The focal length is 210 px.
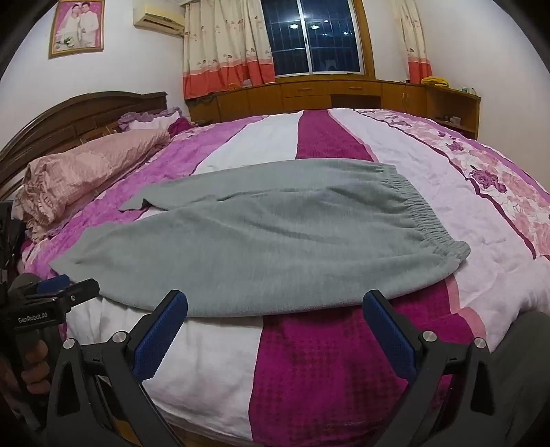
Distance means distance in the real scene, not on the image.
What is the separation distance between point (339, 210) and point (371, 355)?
0.17 m

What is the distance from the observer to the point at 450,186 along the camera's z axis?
0.27m

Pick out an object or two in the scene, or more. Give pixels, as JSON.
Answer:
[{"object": "dark wooden headboard", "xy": [76, 117]}]

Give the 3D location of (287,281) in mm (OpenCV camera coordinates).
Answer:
(10, 44, 179)

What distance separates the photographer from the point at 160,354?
2.76 inches

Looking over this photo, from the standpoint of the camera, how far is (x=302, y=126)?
0.81m

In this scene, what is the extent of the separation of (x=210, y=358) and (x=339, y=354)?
3.95 inches

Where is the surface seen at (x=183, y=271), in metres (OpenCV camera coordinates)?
(-0.103, 0.046, 0.217)

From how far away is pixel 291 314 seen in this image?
0.539 ft

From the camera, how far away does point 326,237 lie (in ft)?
0.74

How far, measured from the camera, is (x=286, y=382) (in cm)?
12.1

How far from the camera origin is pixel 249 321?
0.549 ft

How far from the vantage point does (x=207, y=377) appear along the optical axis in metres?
0.13

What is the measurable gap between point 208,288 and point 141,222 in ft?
0.66

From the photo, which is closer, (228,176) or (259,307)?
(259,307)

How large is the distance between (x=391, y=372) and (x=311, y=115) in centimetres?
125.6

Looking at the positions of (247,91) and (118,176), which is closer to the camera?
(118,176)

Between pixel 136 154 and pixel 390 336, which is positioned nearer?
pixel 390 336
